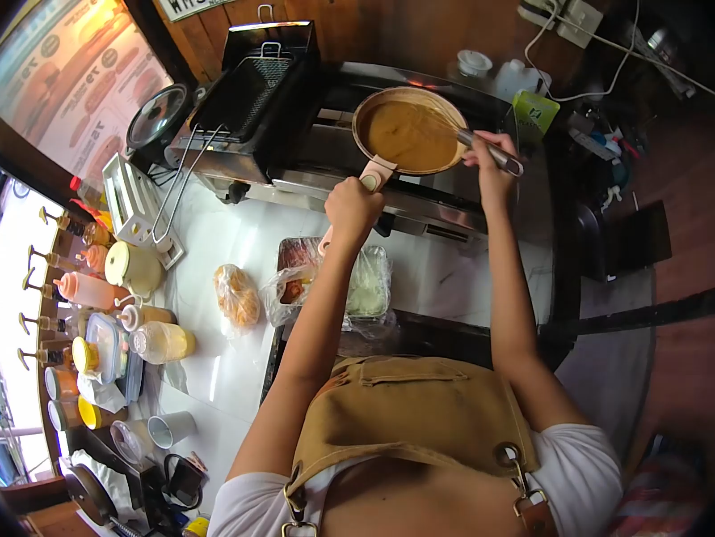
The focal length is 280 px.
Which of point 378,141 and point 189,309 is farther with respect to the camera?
point 189,309

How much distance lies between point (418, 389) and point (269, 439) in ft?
0.509

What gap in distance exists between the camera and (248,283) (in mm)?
561

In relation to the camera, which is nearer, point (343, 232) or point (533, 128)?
point (343, 232)

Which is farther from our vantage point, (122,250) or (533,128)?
(533,128)

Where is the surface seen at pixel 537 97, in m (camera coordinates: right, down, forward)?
(0.400, -0.378, 0.427)

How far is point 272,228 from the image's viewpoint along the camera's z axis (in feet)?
1.973

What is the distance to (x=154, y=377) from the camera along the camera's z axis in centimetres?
52.6

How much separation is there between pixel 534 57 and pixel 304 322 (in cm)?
74.6

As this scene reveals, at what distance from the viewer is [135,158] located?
60.3 cm

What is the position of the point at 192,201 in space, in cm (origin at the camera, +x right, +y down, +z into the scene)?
(-45.0, -18.2, 64.2)

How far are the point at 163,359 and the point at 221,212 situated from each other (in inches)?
14.87

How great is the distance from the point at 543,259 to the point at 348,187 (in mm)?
503

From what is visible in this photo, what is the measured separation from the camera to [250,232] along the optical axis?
601mm

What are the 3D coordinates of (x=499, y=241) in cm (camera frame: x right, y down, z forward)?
(19.0, -3.6, 33.4)

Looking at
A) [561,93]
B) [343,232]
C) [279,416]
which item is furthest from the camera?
[561,93]

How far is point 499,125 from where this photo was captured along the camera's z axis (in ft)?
1.588

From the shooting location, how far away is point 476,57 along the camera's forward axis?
1.431ft

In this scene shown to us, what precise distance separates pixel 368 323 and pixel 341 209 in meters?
0.205

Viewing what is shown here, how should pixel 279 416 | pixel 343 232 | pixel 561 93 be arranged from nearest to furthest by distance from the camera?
pixel 279 416, pixel 343 232, pixel 561 93

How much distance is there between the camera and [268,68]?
1.534 ft

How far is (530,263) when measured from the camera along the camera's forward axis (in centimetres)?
55.8

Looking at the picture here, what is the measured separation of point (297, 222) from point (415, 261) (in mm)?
272
